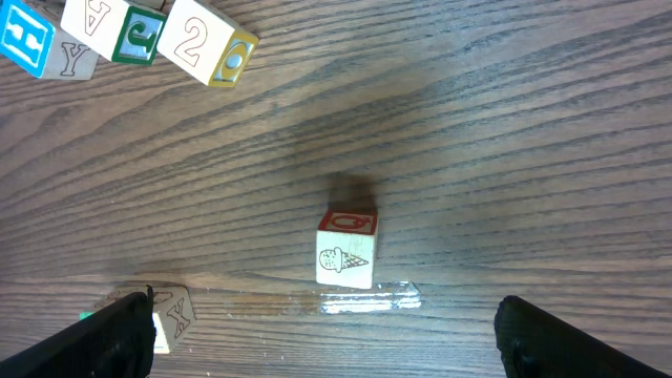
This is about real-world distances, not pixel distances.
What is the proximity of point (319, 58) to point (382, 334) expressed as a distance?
16.9 cm

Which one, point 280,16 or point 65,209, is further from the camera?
point 65,209

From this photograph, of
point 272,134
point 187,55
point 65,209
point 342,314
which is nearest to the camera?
point 187,55

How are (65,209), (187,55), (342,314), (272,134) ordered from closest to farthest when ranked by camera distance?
1. (187,55)
2. (272,134)
3. (342,314)
4. (65,209)

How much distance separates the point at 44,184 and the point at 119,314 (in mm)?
220

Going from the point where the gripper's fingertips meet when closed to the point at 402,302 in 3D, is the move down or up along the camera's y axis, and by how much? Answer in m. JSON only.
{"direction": "down", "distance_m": 0.035}

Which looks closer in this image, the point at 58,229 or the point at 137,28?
the point at 137,28

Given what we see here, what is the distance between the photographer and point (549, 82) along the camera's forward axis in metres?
0.16

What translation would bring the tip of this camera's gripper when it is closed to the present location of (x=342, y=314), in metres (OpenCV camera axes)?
(0.007, 0.046, 0.122)

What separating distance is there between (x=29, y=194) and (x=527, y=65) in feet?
1.06

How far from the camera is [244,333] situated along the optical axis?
0.24m

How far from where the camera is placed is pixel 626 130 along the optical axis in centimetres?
15.8

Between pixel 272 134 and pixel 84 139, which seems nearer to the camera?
pixel 272 134

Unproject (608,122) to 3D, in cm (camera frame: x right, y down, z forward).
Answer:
(13.0, -3.1, 15.9)

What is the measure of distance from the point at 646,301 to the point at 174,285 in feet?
0.93

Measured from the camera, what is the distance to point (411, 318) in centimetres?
20.8

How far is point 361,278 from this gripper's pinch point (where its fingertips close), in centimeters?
8.0

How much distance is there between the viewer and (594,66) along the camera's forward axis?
0.504 feet

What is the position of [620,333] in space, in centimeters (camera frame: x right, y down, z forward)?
(15.8, 8.0, 18.5)

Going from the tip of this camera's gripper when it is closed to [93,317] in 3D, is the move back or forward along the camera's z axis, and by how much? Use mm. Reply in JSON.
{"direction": "back", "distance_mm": 20}

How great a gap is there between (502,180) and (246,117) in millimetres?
142

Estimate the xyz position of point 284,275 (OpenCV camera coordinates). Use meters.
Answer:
(-0.031, 0.056, 0.218)

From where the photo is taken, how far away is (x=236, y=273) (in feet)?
0.73

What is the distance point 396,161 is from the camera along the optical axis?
18.3 cm

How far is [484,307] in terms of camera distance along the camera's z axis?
0.644 ft

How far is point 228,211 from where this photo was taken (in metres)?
0.21

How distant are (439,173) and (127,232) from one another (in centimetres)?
20.8
